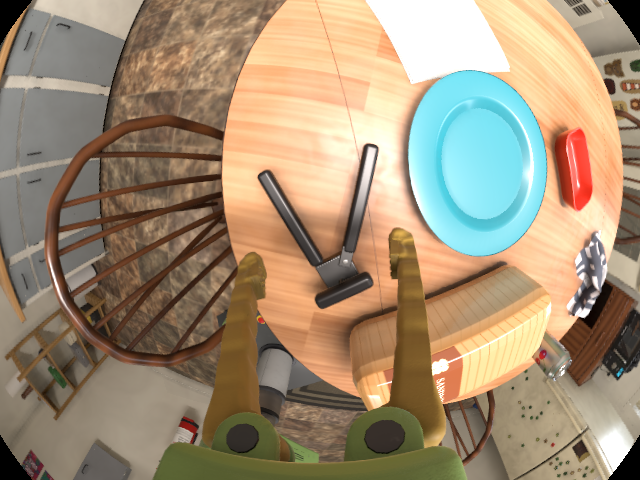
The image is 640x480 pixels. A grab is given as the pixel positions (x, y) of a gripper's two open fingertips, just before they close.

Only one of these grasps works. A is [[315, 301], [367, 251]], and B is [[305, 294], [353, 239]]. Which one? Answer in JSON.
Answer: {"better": "A", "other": "slips"}

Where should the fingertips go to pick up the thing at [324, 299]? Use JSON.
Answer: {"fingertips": [[308, 291], [377, 267]]}

